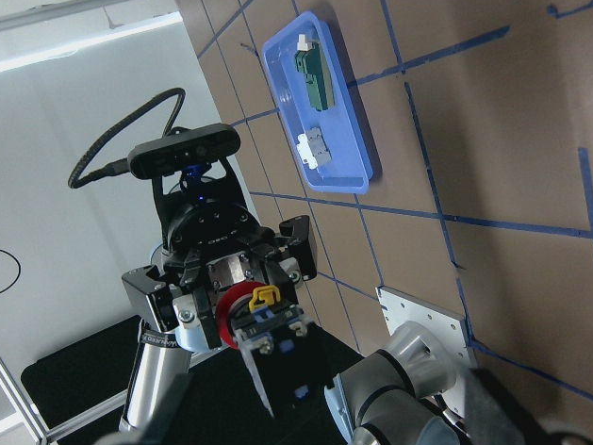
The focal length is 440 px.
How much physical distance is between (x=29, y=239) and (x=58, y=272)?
205 mm

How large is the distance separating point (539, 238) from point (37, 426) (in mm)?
1536

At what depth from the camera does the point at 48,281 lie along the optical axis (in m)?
2.13

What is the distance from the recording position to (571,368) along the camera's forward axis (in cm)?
59.0

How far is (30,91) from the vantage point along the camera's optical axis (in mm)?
2017

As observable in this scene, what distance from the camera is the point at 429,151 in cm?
65.7

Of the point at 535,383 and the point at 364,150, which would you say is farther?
the point at 364,150

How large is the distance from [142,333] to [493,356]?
55.9 centimetres

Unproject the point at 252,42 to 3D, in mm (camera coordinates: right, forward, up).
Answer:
(-104, 1032, 422)

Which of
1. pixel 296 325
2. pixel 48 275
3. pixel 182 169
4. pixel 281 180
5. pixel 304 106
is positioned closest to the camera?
pixel 296 325

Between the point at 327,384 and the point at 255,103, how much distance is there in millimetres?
1051

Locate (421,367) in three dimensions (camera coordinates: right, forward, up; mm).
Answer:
(234, 819, -271)

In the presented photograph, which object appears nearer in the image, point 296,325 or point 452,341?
point 296,325

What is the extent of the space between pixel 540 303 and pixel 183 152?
51.6 cm

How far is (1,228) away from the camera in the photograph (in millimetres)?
2030

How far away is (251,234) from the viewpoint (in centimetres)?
32.1

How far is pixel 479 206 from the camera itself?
2.018 ft

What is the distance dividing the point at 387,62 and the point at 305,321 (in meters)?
0.56

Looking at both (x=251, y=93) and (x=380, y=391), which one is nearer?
(x=380, y=391)

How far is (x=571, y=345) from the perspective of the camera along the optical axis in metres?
0.57

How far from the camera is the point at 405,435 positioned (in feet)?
2.16

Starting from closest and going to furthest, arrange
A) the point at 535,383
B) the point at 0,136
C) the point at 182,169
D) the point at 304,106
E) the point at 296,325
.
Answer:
the point at 296,325
the point at 182,169
the point at 535,383
the point at 304,106
the point at 0,136

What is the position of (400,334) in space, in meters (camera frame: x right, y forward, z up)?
(0.208, 0.881, -0.225)
